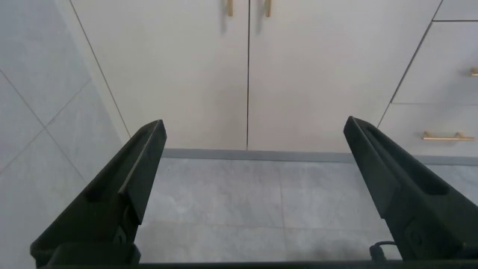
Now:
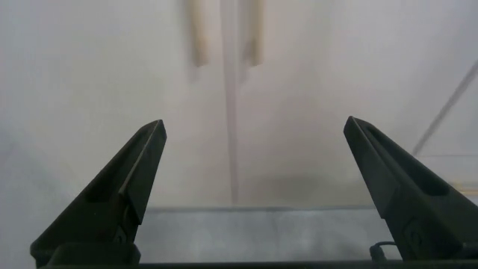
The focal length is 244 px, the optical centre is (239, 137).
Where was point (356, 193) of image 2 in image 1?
[345, 138]
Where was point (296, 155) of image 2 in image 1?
[296, 97]
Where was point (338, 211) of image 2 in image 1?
[333, 163]
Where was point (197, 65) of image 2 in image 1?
[229, 17]
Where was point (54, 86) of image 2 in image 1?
[130, 30]
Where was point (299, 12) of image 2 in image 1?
out of view
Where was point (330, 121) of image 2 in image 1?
[321, 67]
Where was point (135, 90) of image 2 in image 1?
[185, 35]
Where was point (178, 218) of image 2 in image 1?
[200, 162]
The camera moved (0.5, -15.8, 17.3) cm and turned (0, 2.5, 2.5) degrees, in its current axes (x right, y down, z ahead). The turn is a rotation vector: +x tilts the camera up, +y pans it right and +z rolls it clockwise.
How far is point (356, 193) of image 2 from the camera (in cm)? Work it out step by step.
Match in image 1: (345, 138)
Lens distortion: small
Corrected for the turn = (345, 138) rotated by (0, -2.5, -2.5) degrees = (333, 134)
Shift in y = 134 - 193 = -59 px
Pixels from centre = 134 - 137 = -3 px
Depth = (focal length * move down - pixels from centre * move ahead) / shift = (244 * (-15.8) - (-3) * 17.3) / (-59) = (-3855.2 - (-51.9)) / (-59) = -3803.3 / (-59) = 64.5 cm
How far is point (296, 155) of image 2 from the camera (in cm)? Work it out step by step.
Match in image 1: (296, 97)
Lens distortion: small
Corrected for the turn = (296, 97) rotated by (0, -2.5, -2.5) degrees = (283, 95)
Shift in y = 95 - 155 = -60 px
Pixels from centre = 95 - 137 = -42 px
Depth = (focal length * move down - pixels from centre * move ahead) / shift = (244 * (-15.8) - (-42) * 17.3) / (-60) = (-3855.2 - (-726.6)) / (-60) = -3128.6 / (-60) = 52.1 cm
